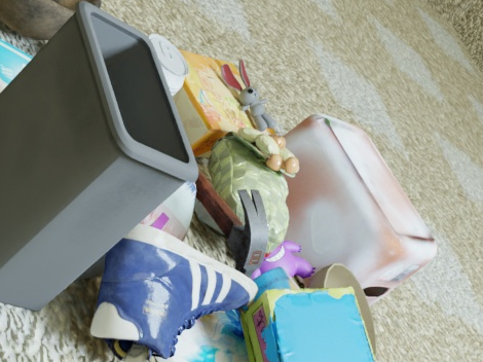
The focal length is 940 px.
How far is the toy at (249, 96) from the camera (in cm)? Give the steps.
Endpoints: (228, 64), (262, 131)
Physical size ≈ 10.8 cm
Size in pixels = √((262 - 228)² + (131 - 64)²) = 75 px
Depth = focal length · physical size / size in pixels = 940 · 10.8 / 75 = 135.4 cm
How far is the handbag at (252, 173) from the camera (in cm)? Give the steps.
Endpoints: (213, 145), (286, 235)
Physical size ≈ 14.9 cm
Size in pixels = √((286 - 213)² + (235 - 145)²) = 116 px
Depth = focal length · physical size / size in pixels = 940 · 14.9 / 116 = 120.7 cm
